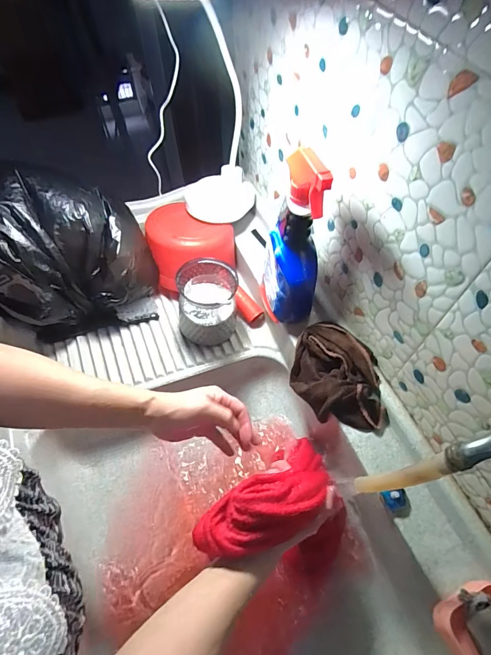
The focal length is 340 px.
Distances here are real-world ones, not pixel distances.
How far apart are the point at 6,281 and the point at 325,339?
1.740ft

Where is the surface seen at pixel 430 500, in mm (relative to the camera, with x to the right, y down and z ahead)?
(254, 238, 439)

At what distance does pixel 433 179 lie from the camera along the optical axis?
1.075ft

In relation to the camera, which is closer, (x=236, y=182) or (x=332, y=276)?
(x=332, y=276)

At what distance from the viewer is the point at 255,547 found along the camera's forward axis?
37.1 cm

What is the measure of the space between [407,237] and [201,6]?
41.6 centimetres

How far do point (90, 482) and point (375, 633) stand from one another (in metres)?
0.521

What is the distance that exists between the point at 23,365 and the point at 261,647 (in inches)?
20.49

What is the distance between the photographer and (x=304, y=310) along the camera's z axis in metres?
0.562

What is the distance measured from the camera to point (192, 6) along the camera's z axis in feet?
1.628

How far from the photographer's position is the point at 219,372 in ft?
2.107

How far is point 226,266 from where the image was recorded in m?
0.608

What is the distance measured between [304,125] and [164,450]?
59.3cm

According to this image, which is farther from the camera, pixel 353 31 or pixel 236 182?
pixel 236 182

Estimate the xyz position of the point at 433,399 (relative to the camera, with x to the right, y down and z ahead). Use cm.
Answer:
(24.1, 9.4, 42.1)

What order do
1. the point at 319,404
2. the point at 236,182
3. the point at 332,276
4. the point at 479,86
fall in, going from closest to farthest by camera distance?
1. the point at 479,86
2. the point at 319,404
3. the point at 332,276
4. the point at 236,182

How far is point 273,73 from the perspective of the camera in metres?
0.545

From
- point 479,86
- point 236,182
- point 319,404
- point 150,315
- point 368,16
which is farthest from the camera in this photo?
point 236,182

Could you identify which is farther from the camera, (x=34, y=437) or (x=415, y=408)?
(x=34, y=437)

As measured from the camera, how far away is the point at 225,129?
69.7 centimetres

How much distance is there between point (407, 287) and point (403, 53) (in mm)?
220

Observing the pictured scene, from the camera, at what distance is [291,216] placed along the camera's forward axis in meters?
0.466

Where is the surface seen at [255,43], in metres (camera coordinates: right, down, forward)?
(0.018, -0.437, 0.573)
